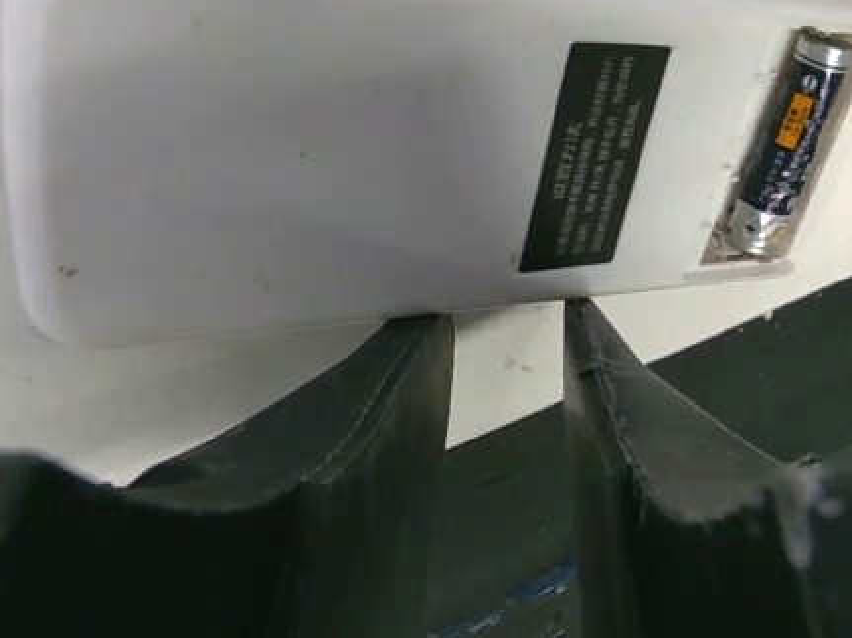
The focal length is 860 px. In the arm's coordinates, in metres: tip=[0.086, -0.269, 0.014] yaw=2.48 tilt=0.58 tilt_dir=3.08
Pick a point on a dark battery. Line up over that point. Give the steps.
Dark battery: pixel (785, 159)
Going straight down, the gripper lands at: (487, 286)
Error right in the image ≈ 0.050 m
Error up in the image ≈ 0.022 m
Image right, in the arm's axes = (cos(yaw), sin(yaw)) = (cos(2.48), sin(2.48)) = (-0.789, 0.614)
Image up, in the arm's axes = (-sin(yaw), cos(yaw)) = (-0.614, -0.789)
Move = error right * image right + error up * image up = 0.050 * (-0.789, 0.614) + 0.022 * (-0.614, -0.789) = (-0.053, 0.013) m
Goal = tip + move = (0.086, -0.269) + (-0.053, 0.013) = (0.033, -0.256) m
Length of the move = sqrt((-0.053)^2 + 0.013^2) = 0.055 m
Lined up before moving (within 0.02 m)? 0.055 >= 0.02, so no
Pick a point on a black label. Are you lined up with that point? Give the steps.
Black label: pixel (609, 81)
Going straight down, the gripper lands at: (487, 286)
Error right in the image ≈ 0.012 m
Error up in the image ≈ 0.045 m
Image right, in the arm's axes = (cos(yaw), sin(yaw)) = (cos(2.48), sin(2.48)) = (-0.789, 0.614)
Image up, in the arm's axes = (-sin(yaw), cos(yaw)) = (-0.614, -0.789)
Move = error right * image right + error up * image up = 0.012 * (-0.789, 0.614) + 0.045 * (-0.614, -0.789) = (-0.037, -0.028) m
Goal = tip + move = (0.086, -0.269) + (-0.037, -0.028) = (0.049, -0.297) m
Length of the move = sqrt((-0.037)^2 + (-0.028)^2) = 0.046 m
Lined up (within 0.02 m)? 0.046 >= 0.02, so no
